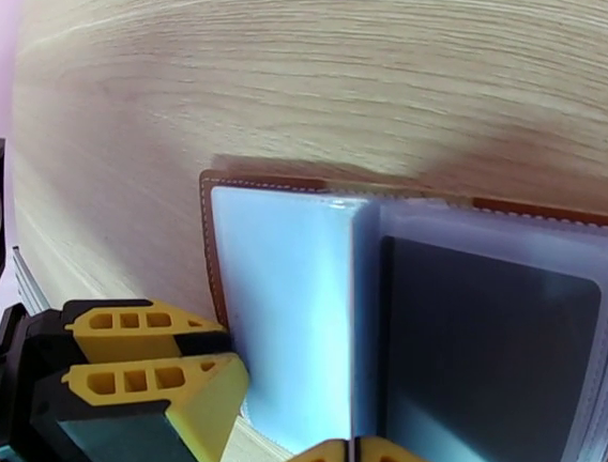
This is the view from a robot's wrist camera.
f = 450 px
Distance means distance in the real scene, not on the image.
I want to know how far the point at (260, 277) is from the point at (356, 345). 4.2 centimetres.
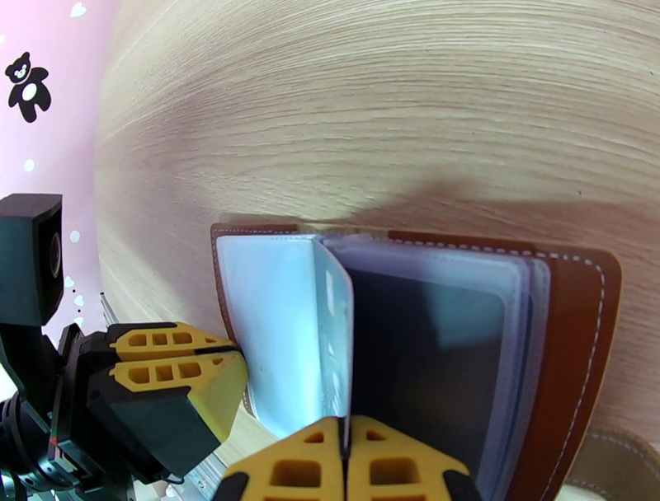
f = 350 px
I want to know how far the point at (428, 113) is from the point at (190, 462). 16.8 centimetres.
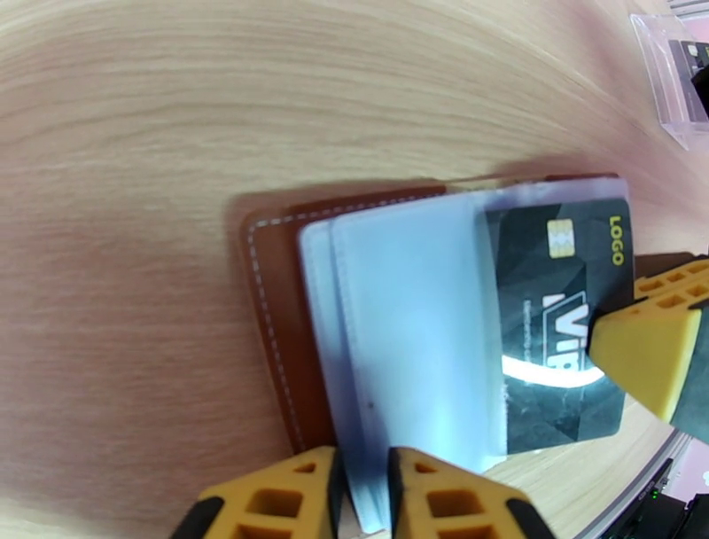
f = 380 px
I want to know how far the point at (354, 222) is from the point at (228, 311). 3.6 centimetres.
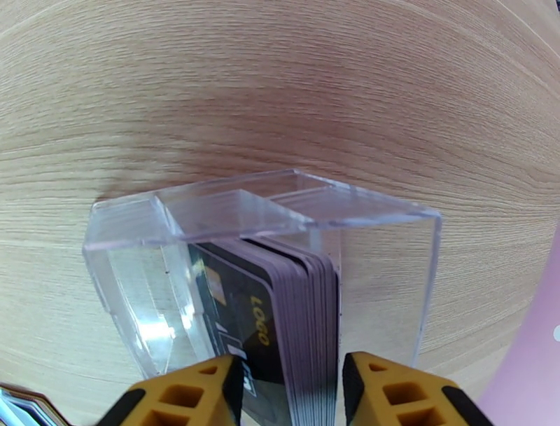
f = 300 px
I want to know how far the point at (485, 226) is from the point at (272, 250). 15.7 centimetres.
